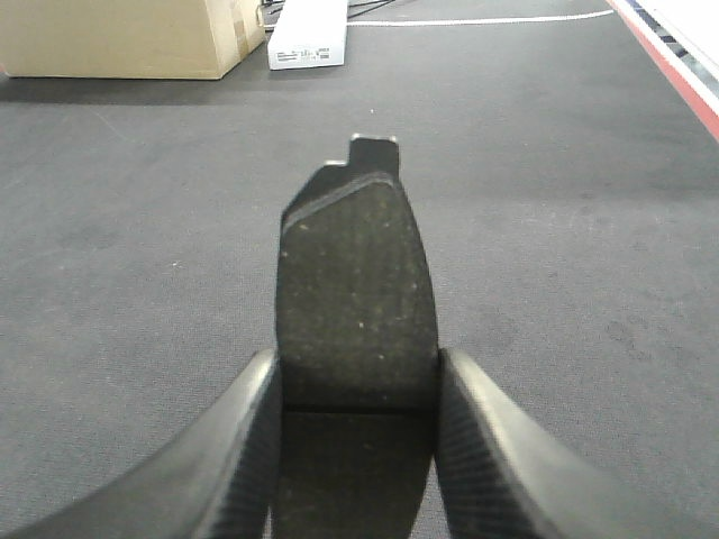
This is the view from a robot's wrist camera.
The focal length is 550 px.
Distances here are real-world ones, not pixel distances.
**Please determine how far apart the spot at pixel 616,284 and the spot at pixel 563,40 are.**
~71.3 cm

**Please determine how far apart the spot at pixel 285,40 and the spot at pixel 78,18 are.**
~36.1 cm

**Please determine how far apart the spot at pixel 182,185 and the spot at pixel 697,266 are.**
~57.0 cm

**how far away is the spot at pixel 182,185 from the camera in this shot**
~70.0 cm

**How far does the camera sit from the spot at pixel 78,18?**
~97.8 cm

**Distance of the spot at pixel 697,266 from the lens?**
~50.5 cm

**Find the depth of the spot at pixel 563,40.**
~104.3 cm

